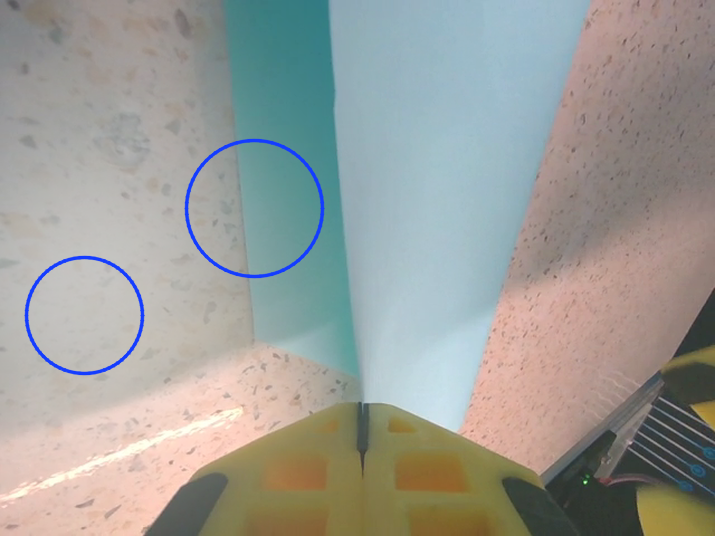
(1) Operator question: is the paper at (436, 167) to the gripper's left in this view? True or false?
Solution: False
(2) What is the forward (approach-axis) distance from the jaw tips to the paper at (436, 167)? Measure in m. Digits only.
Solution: 0.040
